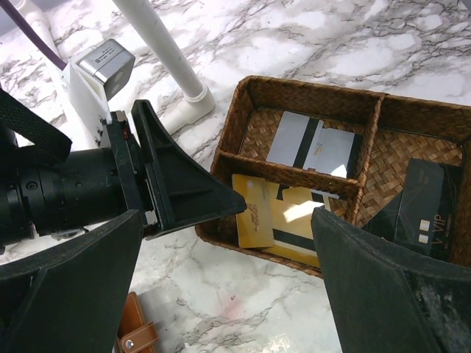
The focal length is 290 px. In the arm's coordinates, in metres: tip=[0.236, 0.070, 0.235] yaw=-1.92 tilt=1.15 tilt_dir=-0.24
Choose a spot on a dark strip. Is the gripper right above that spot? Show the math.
Dark strip: at (280, 235)
Going straight down, the gripper lands at: (278, 239)
Error right in the image: about 0.003 m
Error up in the image: about 0.004 m
Image right, in the arm's axes = (cos(yaw), sin(yaw)) = (cos(-1.92), sin(-1.92)) = (-0.342, -0.940)
Image up, in the arm's axes = (-sin(yaw), cos(yaw)) = (0.940, -0.342)
Move = error right * image right + error up * image up = 0.003 * (-0.342, -0.940) + 0.004 * (0.940, -0.342) = (0.003, -0.004) m
Goal = tip + move = (0.236, 0.070) + (0.003, -0.004) = (0.239, 0.066) m
Length of the move = sqrt(0.003^2 + (-0.004)^2) = 0.005 m
Lined up (within 0.02 m)? 0.005 < 0.02, so yes
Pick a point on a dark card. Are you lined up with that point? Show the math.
Dark card: at (429, 201)
Going straight down, the gripper lands at: (278, 239)
Error right in the image: about 0.171 m
Error up in the image: about 0.036 m
Image right, in the arm's axes = (cos(yaw), sin(yaw)) = (cos(-1.92), sin(-1.92)) = (-0.342, -0.940)
Image up, in the arm's axes = (-sin(yaw), cos(yaw)) = (0.940, -0.342)
Move = error right * image right + error up * image up = 0.171 * (-0.342, -0.940) + 0.036 * (0.940, -0.342) = (-0.025, -0.173) m
Goal = tip + move = (0.236, 0.070) + (-0.025, -0.173) = (0.211, -0.103) m
Length of the move = sqrt((-0.025)^2 + (-0.173)^2) = 0.175 m
Lined up (within 0.02 m)? 0.175 >= 0.02, so no
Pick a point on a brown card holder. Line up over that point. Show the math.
Brown card holder: at (137, 336)
Going straight down, the gripper lands at: (278, 239)
Error right in the image: about -0.157 m
Error up in the image: about -0.105 m
Image right, in the arm's axes = (cos(yaw), sin(yaw)) = (cos(-1.92), sin(-1.92)) = (-0.342, -0.940)
Image up, in the arm's axes = (-sin(yaw), cos(yaw)) = (0.940, -0.342)
Move = error right * image right + error up * image up = -0.157 * (-0.342, -0.940) + (-0.105) * (0.940, -0.342) = (-0.045, 0.183) m
Goal = tip + move = (0.236, 0.070) + (-0.045, 0.183) = (0.191, 0.253) m
Length of the move = sqrt((-0.045)^2 + 0.183^2) = 0.188 m
Lined up before the move (within 0.02 m)? 0.188 >= 0.02, so no
